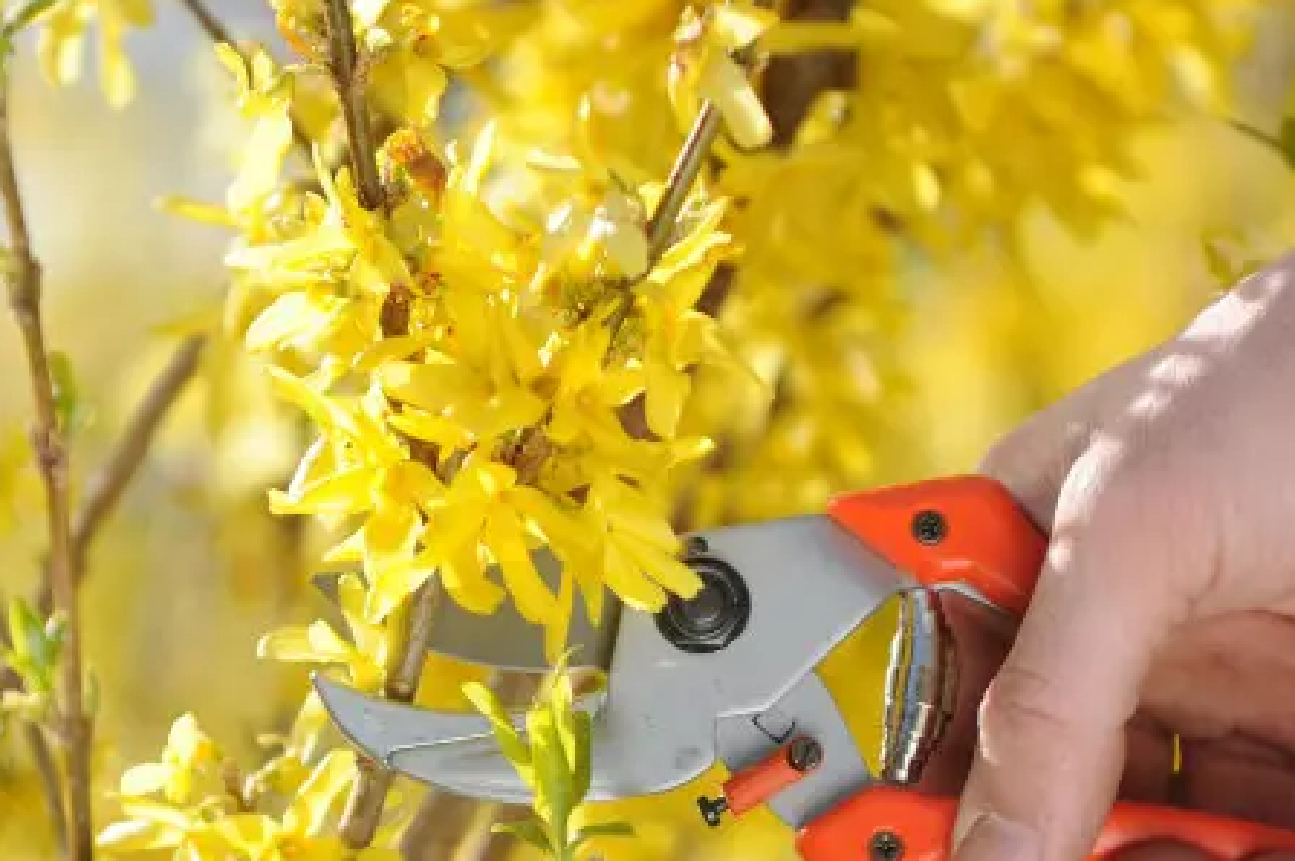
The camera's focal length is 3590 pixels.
- Which object has the greater depth, the point at (495, 301) or the orange handle at (923, 839)? Tell me briefly.
- Probably the orange handle at (923, 839).
- Which object has the greater depth, the curved metal blade at (481, 758) or the point at (894, 39)? Tell me briefly.
- Probably the point at (894, 39).
- What is the distance between the camera and the pruning shears? Tell me briefly.
- Estimated at 0.577 m.
- How far is the curved metal blade at (481, 758) located from the pruning shears at (805, 738)? Tell me briefly.
- Just about 0.072 m.
- Work out how far the point at (1128, 521) is from the camera's viewpoint. Tell me briefly.
- About 0.569 m from the camera.
